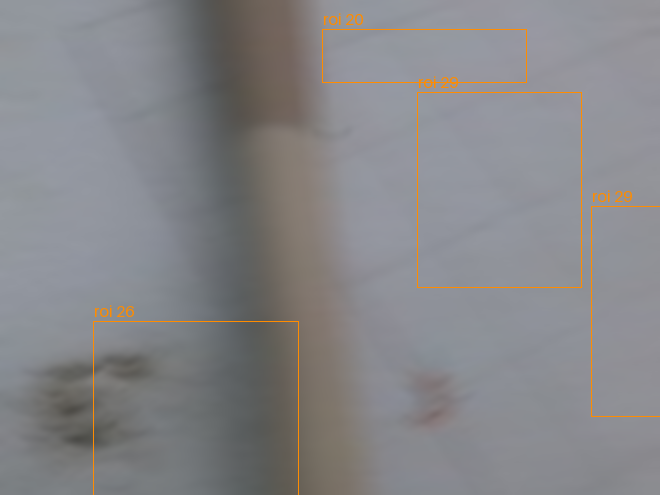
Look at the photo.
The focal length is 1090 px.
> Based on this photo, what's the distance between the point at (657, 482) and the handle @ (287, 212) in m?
0.075 metres
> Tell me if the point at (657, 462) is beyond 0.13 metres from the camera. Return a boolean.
True
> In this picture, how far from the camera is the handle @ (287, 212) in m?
0.193 metres
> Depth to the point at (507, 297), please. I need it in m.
0.196 metres
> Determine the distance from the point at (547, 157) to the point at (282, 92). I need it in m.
0.052 metres
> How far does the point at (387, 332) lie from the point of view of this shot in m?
0.188 metres
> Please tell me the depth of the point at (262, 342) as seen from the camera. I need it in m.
0.180 metres
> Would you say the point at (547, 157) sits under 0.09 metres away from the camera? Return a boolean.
False
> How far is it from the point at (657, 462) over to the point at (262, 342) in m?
0.067 metres
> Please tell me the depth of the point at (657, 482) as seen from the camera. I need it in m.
0.184 metres
